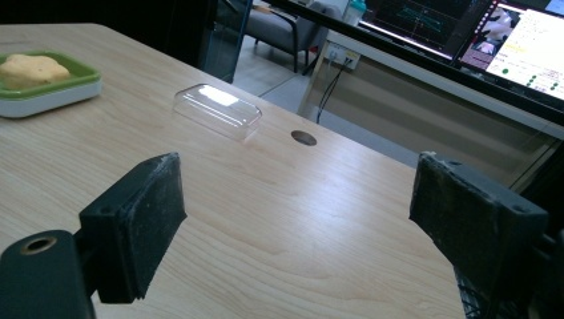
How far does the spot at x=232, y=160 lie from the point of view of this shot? 0.387 meters
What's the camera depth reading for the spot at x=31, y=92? 0.314 meters
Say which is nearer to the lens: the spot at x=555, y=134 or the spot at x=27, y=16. the spot at x=27, y=16
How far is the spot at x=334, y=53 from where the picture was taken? 1.437 meters
